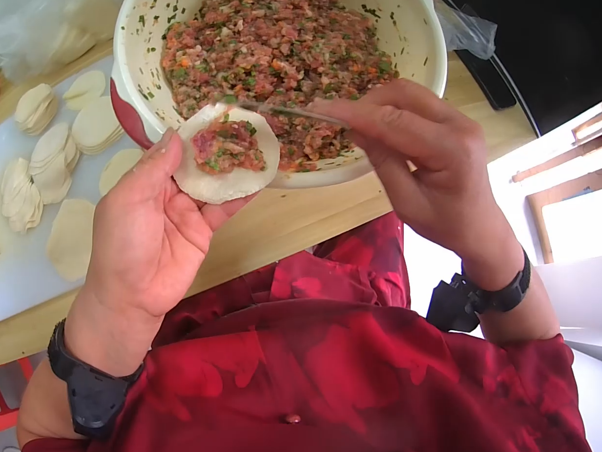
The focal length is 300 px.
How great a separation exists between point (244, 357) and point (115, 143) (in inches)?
11.48

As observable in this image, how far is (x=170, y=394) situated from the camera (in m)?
0.177

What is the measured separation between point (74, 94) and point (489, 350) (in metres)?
0.549

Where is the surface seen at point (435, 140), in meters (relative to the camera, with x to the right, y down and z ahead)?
(0.072, -0.044, 0.142)

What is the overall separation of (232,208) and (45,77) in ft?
1.511

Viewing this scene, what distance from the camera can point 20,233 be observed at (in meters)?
0.262

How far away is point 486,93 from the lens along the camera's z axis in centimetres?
38.7

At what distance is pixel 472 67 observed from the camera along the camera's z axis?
1.298 feet

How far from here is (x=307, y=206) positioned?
33.3cm

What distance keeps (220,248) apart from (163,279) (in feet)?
0.507

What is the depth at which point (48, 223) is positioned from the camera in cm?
27.5

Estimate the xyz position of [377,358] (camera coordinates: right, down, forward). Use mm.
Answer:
(57, 91, 193)

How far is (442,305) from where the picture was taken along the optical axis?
229 mm

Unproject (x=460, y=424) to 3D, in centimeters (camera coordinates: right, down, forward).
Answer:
(11.2, 12.4, 14.4)

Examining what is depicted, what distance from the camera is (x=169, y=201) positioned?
0.620 feet

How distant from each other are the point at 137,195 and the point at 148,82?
160 millimetres

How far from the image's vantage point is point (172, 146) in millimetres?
169
